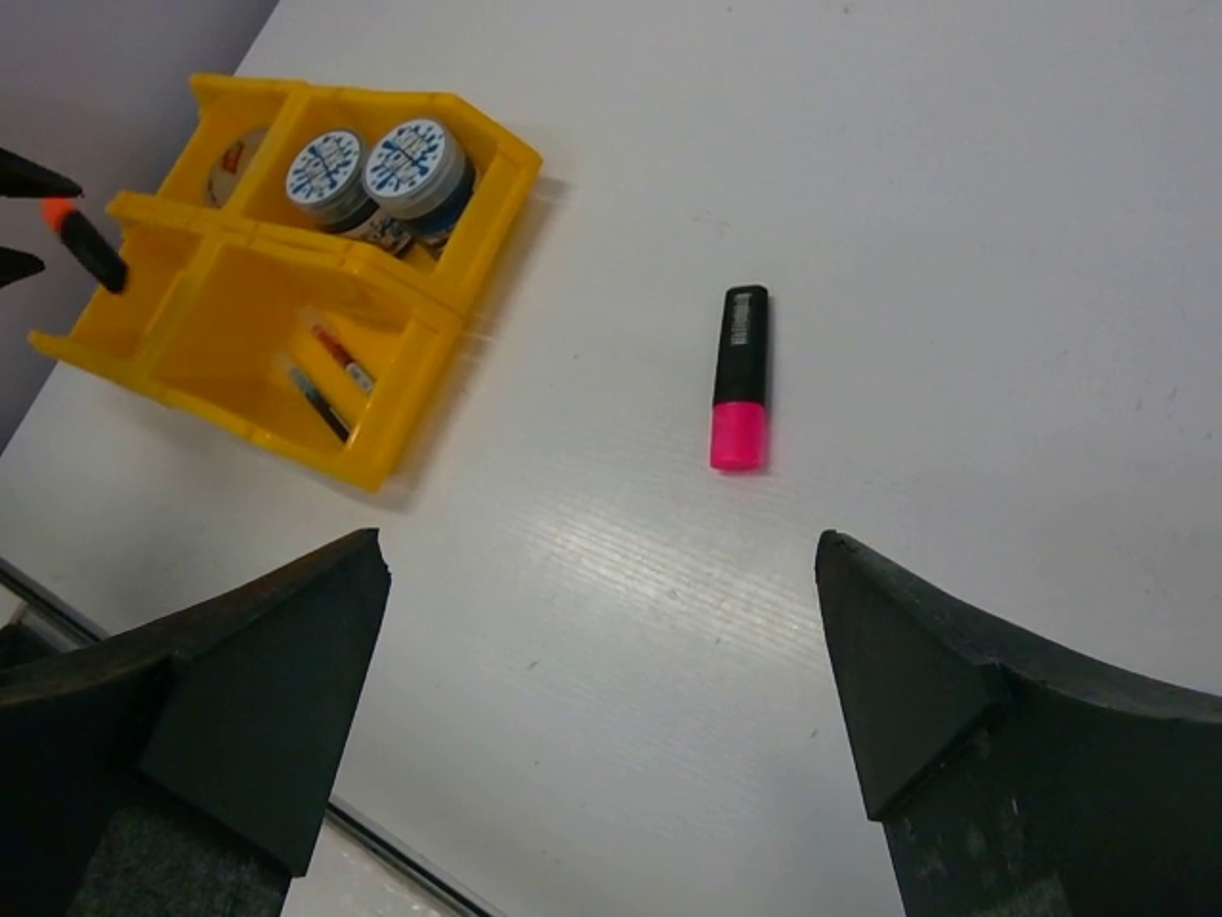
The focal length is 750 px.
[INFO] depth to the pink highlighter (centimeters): 39
